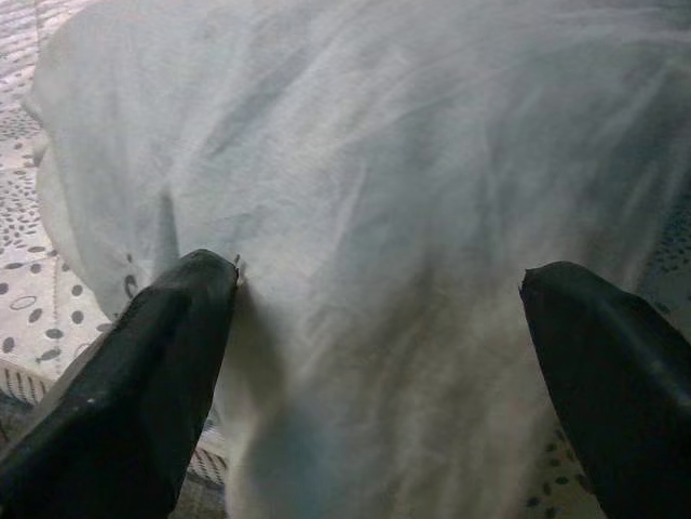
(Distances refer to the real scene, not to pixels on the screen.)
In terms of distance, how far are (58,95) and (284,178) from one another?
0.177 meters

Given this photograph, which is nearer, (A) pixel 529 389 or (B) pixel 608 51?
(A) pixel 529 389

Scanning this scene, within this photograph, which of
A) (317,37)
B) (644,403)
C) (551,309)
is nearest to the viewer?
(644,403)

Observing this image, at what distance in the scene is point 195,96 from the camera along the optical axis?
0.125m

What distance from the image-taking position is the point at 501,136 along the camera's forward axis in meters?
0.107

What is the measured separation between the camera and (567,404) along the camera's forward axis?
0.085 metres

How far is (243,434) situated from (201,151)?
6.9 cm

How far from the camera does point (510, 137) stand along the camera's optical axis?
107 mm

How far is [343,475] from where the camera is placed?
0.091 m

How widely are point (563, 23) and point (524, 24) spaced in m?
0.015

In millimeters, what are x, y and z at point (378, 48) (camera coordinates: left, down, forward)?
(-8, -52, 111)

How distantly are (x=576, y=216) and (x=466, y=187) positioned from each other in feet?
0.109

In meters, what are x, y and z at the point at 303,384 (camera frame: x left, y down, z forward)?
(0.009, 0.027, 0.092)

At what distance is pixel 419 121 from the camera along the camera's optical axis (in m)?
0.102

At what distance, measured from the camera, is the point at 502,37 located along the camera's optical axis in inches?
4.70

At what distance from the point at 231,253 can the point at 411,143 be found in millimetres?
49

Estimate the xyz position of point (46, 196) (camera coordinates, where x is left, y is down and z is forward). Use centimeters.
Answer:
(19.4, -3.9, 28.6)

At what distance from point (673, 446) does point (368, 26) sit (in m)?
0.109

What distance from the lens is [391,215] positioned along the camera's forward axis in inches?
3.78

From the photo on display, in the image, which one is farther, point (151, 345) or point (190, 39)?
point (190, 39)

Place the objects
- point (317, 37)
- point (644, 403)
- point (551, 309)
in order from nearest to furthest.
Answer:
point (644, 403) < point (551, 309) < point (317, 37)

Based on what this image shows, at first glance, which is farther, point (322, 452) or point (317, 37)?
point (317, 37)

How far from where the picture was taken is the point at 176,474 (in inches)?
2.81
